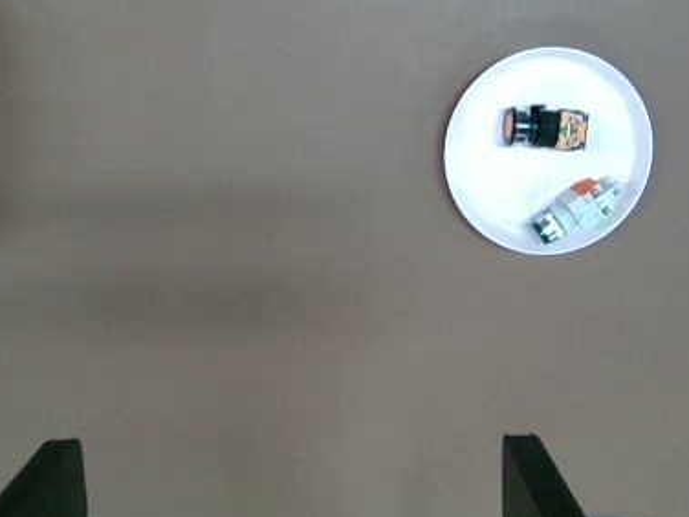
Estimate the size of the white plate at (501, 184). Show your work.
Physical size ≈ 18.2 cm
Opposite edges: (547, 48), (547, 253)
Size in the image = 253 - 48 = 205 px
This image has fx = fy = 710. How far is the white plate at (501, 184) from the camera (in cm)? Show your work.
Depth = focal length * physical size / size in the image = 710 * 18.2 / 205 = 63.0 cm
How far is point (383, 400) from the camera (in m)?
0.69
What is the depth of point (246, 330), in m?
0.68
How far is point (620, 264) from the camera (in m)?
0.66
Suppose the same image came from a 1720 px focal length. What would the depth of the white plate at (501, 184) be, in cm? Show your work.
Depth = focal length * physical size / size in the image = 1720 * 18.2 / 205 = 152.7 cm
